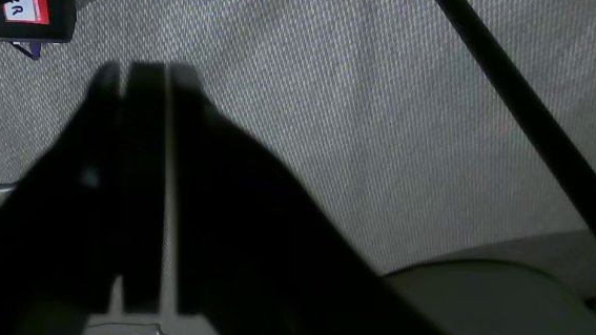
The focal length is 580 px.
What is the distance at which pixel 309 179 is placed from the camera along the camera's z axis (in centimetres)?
101.0

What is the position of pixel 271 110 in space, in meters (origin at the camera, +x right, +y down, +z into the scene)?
(-0.044, -0.086, 0.885)

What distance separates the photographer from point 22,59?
731 millimetres

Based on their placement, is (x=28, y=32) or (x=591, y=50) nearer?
(x=28, y=32)

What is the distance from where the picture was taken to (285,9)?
0.767 metres

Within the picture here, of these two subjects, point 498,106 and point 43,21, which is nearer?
point 43,21

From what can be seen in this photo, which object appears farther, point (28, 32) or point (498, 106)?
point (498, 106)

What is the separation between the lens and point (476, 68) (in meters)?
0.904

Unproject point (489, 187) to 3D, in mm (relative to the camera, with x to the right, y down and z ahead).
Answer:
(313, 33, 1103)

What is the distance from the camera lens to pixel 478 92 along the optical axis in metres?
0.939

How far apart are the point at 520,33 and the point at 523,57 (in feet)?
0.148

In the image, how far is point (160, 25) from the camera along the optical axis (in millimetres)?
744

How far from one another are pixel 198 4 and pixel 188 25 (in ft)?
0.110

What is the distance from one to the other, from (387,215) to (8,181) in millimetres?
674

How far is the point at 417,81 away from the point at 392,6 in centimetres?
13.9

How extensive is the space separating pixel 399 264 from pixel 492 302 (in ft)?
0.560

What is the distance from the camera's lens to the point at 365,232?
44.98 inches

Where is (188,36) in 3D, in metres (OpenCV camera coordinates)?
(-0.148, -0.178, 0.764)

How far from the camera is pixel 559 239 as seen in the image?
4.124ft

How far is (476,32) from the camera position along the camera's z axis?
1.599 ft

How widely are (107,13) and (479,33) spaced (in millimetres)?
451
